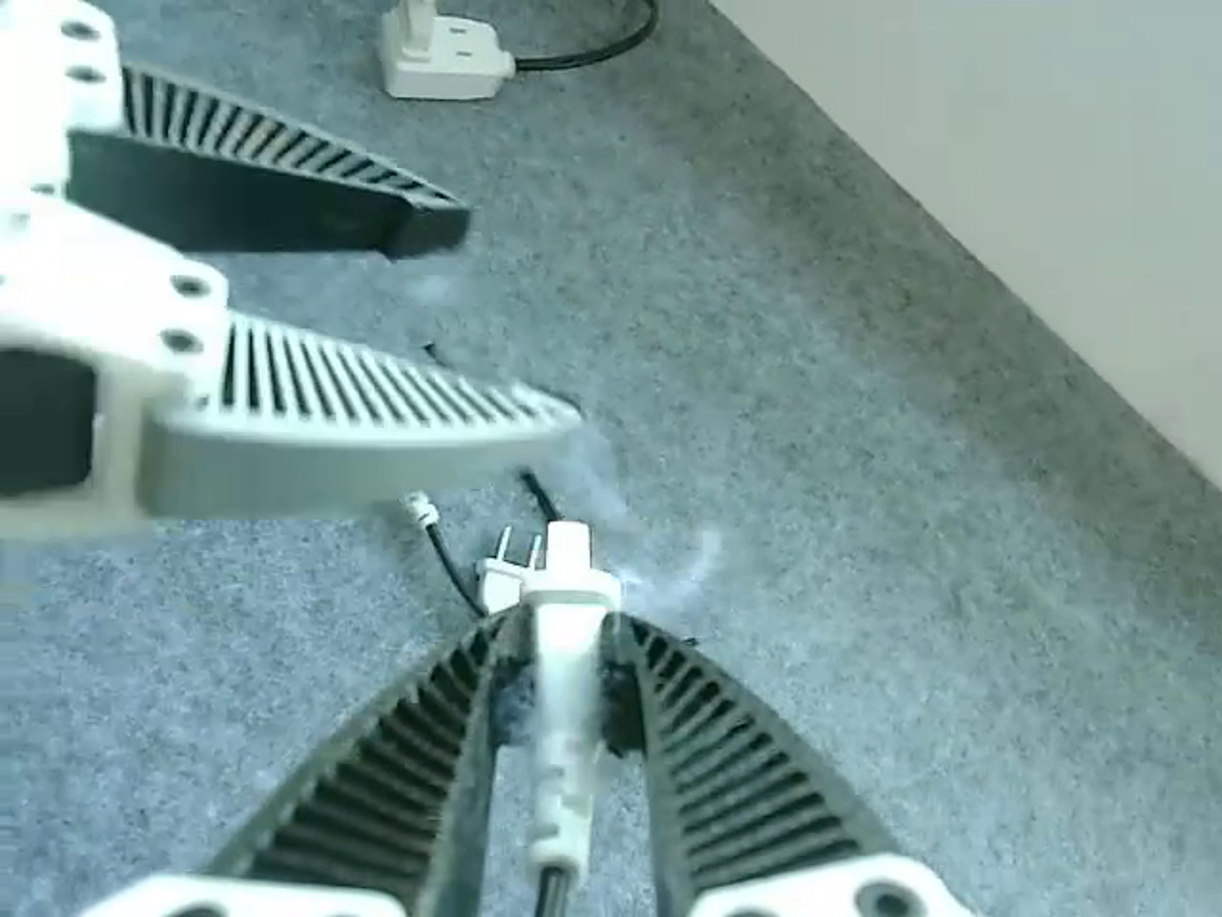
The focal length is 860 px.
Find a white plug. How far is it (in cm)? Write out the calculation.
Position in the image: (451, 58)
Endpoints: (380, 50), (503, 50)
Span in pixels = 503 - 380 = 123 px
Physical span: about 5.0 cm
Depth = focal length * physical span / span in pixels = 860 * 5.0 / 123 = 35.0 cm
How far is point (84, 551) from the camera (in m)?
0.271
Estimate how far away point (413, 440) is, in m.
0.116
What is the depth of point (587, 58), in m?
0.408
